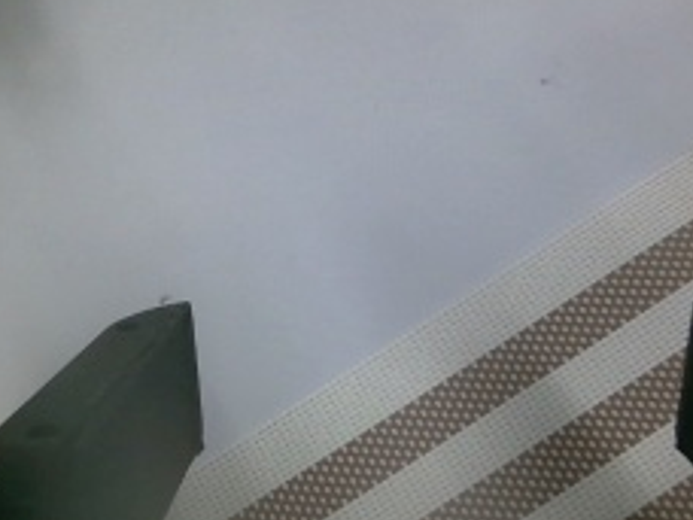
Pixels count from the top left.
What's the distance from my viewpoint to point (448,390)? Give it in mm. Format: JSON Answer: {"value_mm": 149}
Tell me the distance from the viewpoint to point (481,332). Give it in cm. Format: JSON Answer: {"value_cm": 15.2}
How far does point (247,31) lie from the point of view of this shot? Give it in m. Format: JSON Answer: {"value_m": 0.187}
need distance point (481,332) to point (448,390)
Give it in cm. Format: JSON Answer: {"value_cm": 1.5}
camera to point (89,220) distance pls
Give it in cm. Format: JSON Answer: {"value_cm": 17.9}
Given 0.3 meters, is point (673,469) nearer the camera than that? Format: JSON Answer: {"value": true}
